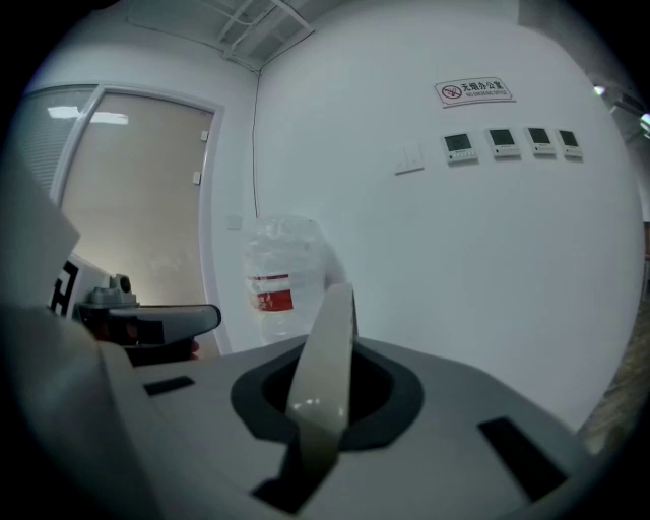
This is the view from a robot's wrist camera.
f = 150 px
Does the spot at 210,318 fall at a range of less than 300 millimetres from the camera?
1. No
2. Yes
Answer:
2
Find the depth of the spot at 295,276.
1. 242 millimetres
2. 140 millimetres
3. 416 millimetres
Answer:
3
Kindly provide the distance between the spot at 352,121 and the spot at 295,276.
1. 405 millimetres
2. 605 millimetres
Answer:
2
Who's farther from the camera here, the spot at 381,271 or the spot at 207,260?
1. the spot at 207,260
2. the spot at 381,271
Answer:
1
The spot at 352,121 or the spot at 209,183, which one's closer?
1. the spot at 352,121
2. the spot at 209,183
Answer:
1
